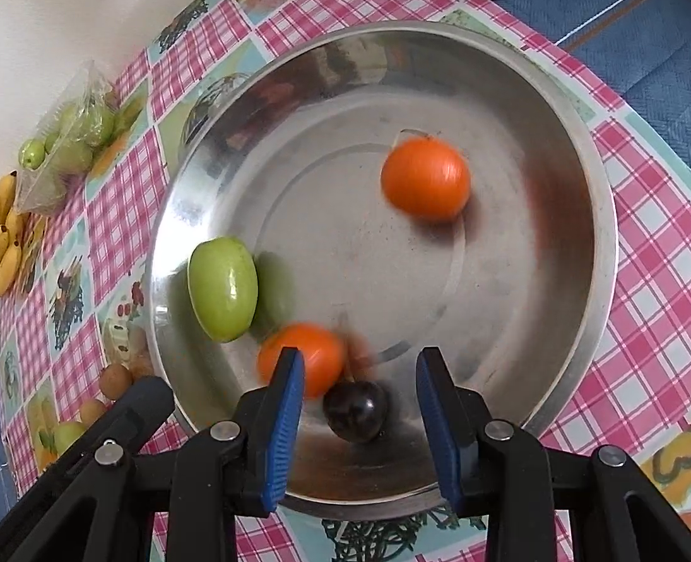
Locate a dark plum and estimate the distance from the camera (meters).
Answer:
(355, 410), 0.151 meters

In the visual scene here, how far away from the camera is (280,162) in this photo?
0.219m

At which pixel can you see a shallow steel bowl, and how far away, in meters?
[559,154], 0.127 meters

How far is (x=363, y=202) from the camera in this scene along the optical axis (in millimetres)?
190

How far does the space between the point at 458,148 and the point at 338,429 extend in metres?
0.140

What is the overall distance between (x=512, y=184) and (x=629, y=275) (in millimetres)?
65

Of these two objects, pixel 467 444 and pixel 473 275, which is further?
pixel 473 275

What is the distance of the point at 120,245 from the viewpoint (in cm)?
28.9

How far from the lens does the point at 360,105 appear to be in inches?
7.89

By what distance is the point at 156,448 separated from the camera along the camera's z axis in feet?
0.736

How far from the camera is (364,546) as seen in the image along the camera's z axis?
0.150m

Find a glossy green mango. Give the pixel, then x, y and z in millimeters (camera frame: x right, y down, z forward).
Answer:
[223, 288], at (-59, 4, 181)

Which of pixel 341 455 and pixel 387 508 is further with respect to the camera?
pixel 341 455

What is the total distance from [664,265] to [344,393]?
0.145 m

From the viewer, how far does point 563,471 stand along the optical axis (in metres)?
0.067

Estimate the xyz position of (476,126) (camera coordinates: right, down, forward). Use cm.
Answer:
(6.2, -7.3, 16.7)

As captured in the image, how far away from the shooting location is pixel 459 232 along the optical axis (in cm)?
16.5

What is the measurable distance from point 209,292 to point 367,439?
0.332ft

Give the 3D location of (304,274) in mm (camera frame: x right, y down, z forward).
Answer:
(-21, -3, 197)

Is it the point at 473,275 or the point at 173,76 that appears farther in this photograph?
the point at 173,76
